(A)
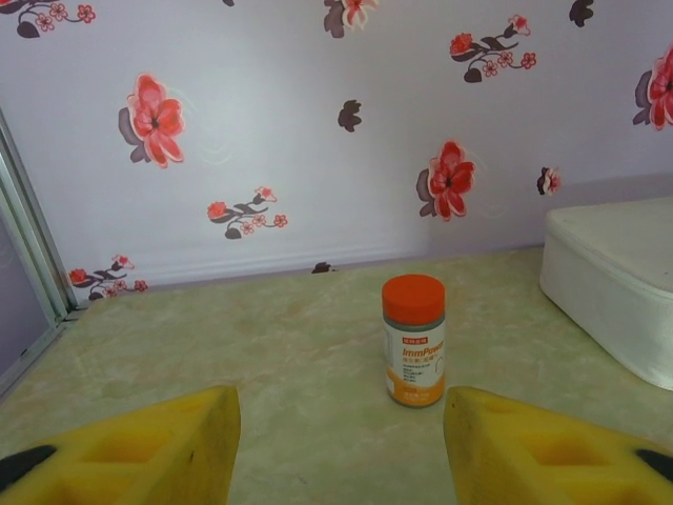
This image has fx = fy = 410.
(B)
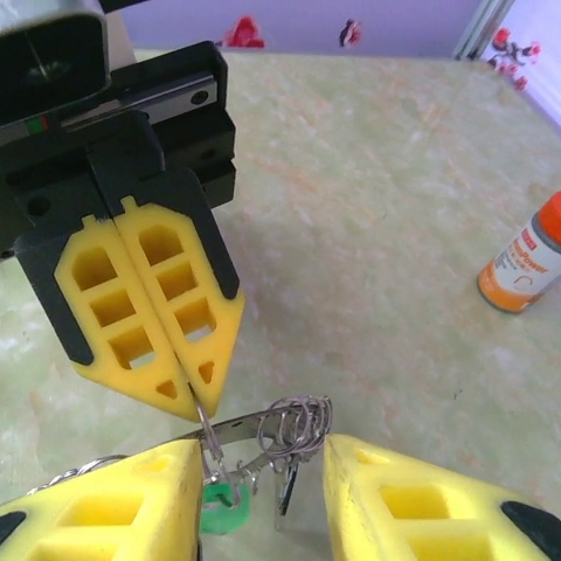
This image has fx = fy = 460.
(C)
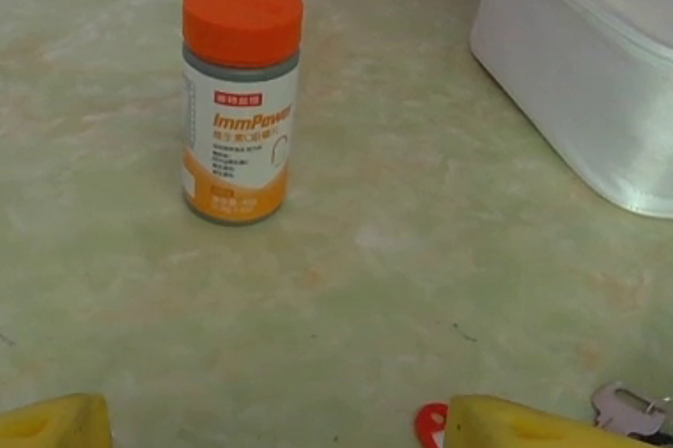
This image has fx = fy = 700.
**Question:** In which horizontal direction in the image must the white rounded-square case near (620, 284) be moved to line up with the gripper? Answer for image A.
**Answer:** left

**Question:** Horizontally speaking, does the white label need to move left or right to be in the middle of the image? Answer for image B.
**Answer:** left

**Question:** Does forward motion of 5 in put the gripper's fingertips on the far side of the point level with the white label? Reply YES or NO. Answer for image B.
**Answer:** NO

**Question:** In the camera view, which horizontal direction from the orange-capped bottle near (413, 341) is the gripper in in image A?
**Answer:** left

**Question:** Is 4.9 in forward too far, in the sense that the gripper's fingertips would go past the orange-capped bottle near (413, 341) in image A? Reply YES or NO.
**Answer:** NO

